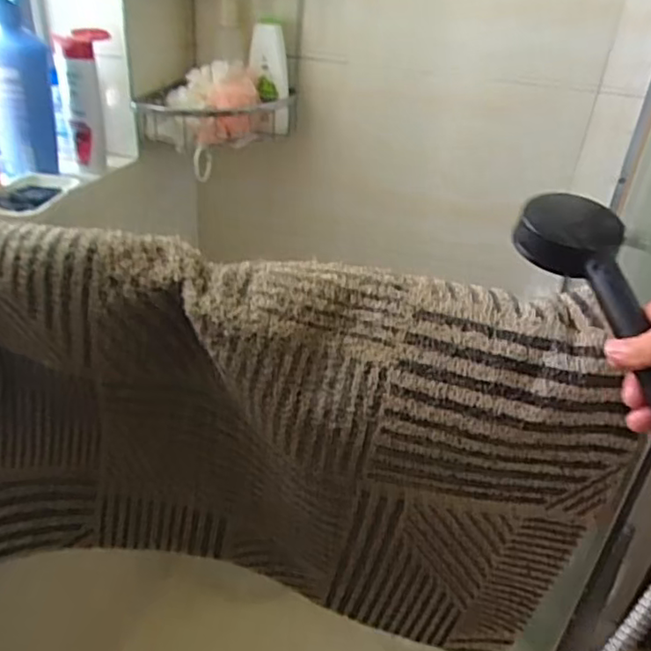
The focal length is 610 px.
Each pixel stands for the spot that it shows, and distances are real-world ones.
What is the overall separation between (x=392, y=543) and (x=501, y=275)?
549 mm

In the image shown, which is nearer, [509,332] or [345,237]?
[509,332]

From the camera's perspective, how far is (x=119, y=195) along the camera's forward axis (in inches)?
39.49

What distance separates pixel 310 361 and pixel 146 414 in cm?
24.0

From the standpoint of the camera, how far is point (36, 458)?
73.7 cm

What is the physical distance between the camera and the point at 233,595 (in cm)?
125.8

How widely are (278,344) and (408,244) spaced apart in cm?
58.3

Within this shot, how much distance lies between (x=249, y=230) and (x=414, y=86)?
0.373m

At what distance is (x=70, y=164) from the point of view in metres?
0.939

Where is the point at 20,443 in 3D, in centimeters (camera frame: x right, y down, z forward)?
(-36.0, 14.0, 72.0)

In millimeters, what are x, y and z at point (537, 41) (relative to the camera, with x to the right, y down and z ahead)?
(306, -411, 882)

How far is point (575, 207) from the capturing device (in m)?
0.519

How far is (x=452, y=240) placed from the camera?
3.485 feet

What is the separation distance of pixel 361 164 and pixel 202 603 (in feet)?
3.026

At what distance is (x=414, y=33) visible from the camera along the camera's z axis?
91.9 centimetres

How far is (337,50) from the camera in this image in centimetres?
97.0

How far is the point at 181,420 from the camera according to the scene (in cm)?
70.8

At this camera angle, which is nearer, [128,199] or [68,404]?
[68,404]

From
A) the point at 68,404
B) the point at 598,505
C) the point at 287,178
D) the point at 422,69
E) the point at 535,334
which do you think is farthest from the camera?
the point at 287,178

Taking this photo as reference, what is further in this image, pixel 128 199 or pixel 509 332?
pixel 128 199

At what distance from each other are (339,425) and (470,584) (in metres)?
0.291

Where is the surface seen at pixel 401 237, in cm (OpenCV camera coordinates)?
(13.7, -15.7, 109.4)

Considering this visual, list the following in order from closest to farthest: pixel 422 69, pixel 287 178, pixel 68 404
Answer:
pixel 68 404 → pixel 422 69 → pixel 287 178
